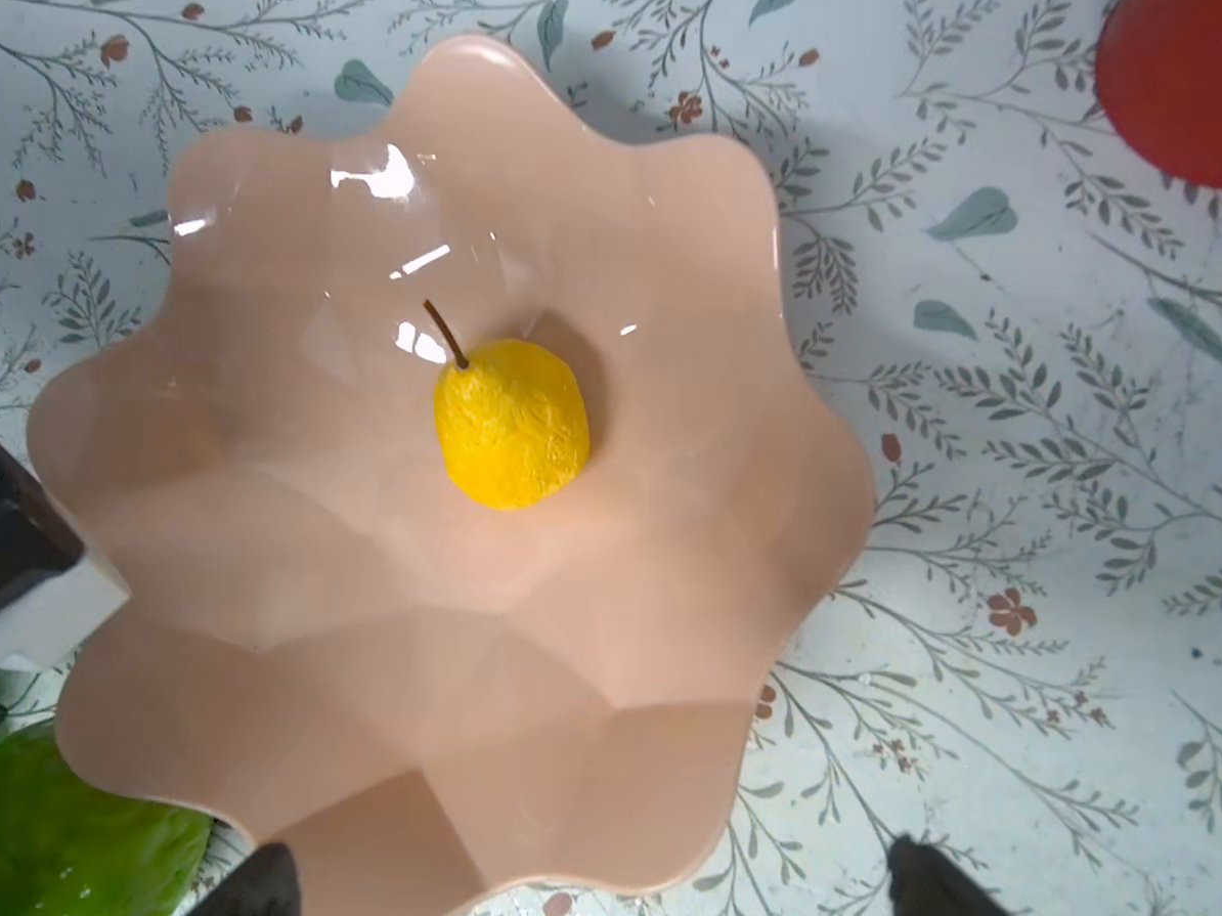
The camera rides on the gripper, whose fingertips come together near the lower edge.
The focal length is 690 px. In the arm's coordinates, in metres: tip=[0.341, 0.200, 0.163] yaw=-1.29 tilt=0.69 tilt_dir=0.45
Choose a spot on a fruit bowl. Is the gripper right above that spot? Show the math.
Fruit bowl: pixel (312, 573)
Spot straight below the gripper: (645, 765)
Error right in the image ≈ -0.123 m
Error up in the image ≈ 0.056 m
Image right, in the arm's axes = (cos(yaw), sin(yaw)) = (cos(-1.29), sin(-1.29)) = (0.277, -0.961)
Image up, in the arm's axes = (-sin(yaw), cos(yaw)) = (0.961, 0.277)
Move = error right × image right + error up × image up = -0.123 × (0.277, -0.961) + 0.056 × (0.961, 0.277) = (0.020, 0.134) m
Target = tip + move = (0.341, 0.200) + (0.020, 0.134) = (0.361, 0.334) m
Length of the move = √(0.020² + 0.134²) = 0.135 m
Lined up (within 0.02 m)? 0.135 ≥ 0.02, so no
